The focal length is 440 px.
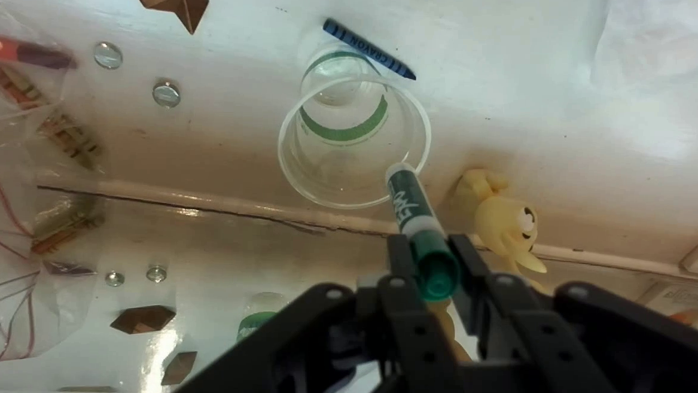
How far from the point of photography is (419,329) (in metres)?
0.097

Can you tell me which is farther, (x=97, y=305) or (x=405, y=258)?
(x=97, y=305)

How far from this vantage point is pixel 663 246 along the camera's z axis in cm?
55.2

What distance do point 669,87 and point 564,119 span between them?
0.093 meters

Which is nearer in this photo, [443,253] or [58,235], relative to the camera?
[443,253]

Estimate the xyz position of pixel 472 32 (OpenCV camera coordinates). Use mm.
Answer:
(96, -128, 343)

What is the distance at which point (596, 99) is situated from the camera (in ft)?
1.298

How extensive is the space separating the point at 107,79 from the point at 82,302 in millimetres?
240

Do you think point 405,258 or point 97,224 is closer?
point 405,258

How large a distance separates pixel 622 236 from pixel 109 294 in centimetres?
59.6

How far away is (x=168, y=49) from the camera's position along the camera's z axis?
32.4 centimetres

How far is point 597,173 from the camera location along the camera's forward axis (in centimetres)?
45.5

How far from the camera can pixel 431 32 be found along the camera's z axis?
339 millimetres

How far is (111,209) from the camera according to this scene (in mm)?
406

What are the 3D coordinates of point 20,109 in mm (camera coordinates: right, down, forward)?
(-209, -56, 282)

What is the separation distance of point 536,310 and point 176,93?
0.317m

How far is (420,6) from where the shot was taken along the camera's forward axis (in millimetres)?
326

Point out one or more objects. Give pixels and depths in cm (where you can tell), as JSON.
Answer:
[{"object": "blue crayon", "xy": [369, 48], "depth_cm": 33.7}, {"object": "clear plastic cup", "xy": [343, 133]}]
